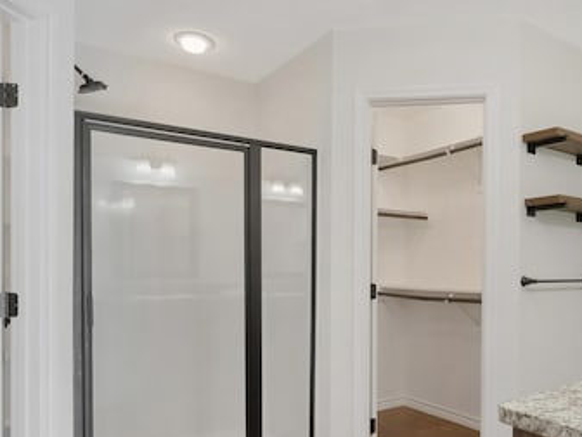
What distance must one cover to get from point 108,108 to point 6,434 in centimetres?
188

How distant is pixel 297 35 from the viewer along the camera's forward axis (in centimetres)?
282

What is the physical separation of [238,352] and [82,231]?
3.13 ft

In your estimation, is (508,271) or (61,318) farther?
(508,271)

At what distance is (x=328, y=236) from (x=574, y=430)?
203 cm

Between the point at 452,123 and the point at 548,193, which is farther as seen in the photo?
the point at 452,123

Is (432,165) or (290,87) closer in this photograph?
(290,87)

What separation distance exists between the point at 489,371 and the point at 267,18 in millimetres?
2153

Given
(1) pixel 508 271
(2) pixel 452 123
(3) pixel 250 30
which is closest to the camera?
(1) pixel 508 271

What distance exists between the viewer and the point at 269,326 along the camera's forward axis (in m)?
2.67

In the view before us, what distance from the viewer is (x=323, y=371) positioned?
2.61 meters

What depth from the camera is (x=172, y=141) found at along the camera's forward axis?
2.51 meters

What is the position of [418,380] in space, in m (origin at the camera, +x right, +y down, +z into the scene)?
(1.06, 1.34, 3.77)

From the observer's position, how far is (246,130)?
11.3 ft

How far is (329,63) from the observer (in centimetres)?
273

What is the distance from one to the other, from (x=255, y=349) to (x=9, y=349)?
1.10 meters

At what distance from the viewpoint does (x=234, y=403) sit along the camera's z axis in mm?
2553

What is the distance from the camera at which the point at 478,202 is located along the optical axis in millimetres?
3442

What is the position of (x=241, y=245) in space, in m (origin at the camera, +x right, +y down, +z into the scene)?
(-0.24, 0.15, 2.66)

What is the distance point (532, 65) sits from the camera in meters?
2.47

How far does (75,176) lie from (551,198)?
215 cm

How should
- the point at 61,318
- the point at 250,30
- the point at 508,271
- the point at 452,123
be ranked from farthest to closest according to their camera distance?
the point at 452,123, the point at 250,30, the point at 508,271, the point at 61,318

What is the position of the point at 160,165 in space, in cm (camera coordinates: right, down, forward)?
(-60, -24, 250)
